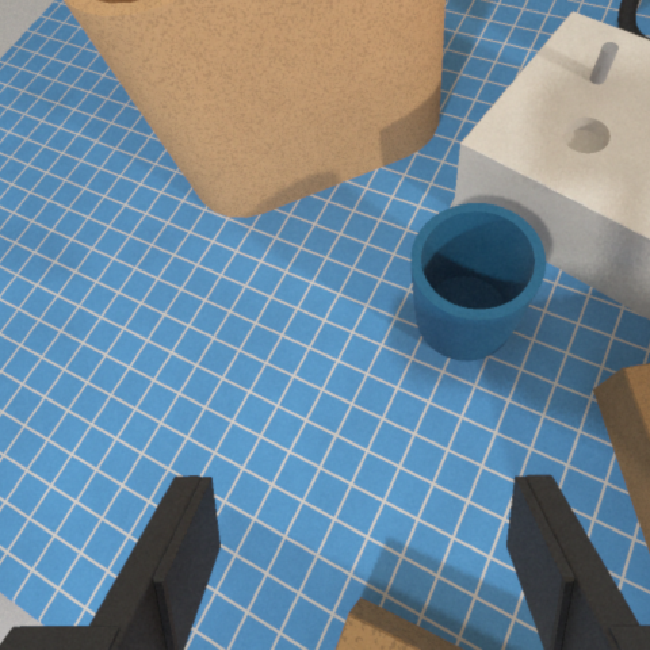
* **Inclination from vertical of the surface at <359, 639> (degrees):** 90 deg
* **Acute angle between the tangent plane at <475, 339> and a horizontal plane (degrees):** 88 deg
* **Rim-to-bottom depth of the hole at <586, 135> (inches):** 0.3in
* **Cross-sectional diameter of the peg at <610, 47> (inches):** 0.3in
